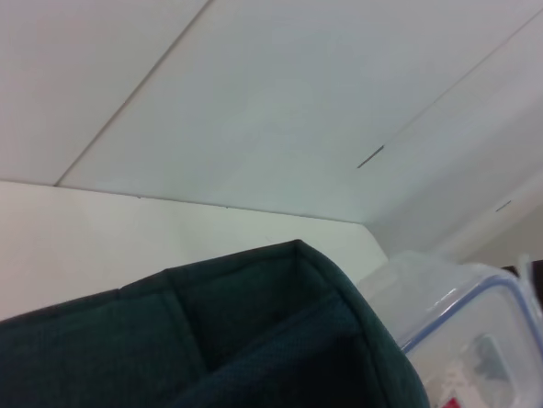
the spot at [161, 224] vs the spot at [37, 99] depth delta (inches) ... 6.1
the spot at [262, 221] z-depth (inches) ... 26.2
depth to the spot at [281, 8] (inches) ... 15.6
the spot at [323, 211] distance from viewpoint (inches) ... 30.6
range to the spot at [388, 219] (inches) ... 37.2
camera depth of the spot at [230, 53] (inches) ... 16.1
